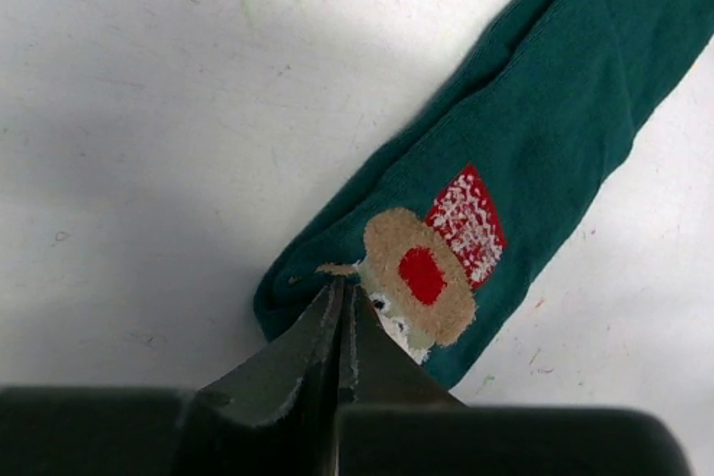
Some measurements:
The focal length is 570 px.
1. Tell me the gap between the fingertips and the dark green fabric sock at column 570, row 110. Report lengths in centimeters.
10.5
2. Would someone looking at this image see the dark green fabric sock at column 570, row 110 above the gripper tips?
yes
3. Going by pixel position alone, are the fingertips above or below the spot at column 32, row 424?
above
